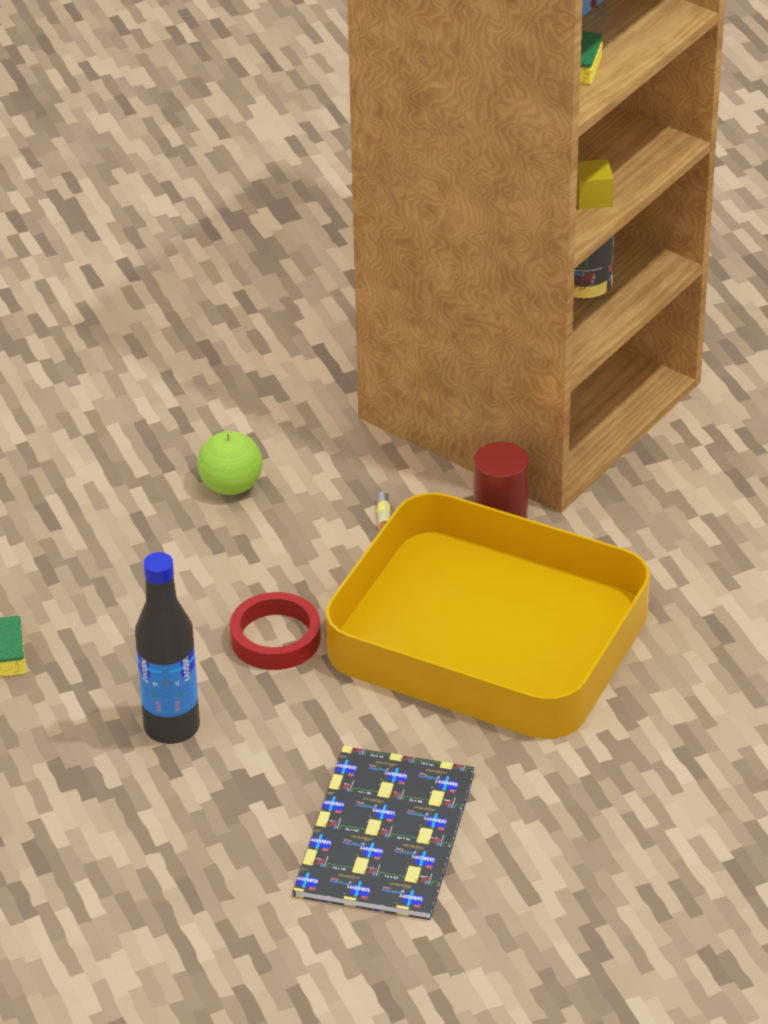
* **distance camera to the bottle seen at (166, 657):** 10.7ft
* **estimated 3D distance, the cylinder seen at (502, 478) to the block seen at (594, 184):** 1.1ft
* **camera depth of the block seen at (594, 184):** 11.3ft
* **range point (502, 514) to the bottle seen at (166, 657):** 1.5ft
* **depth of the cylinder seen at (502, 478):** 11.6ft
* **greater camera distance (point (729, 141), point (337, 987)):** point (729, 141)
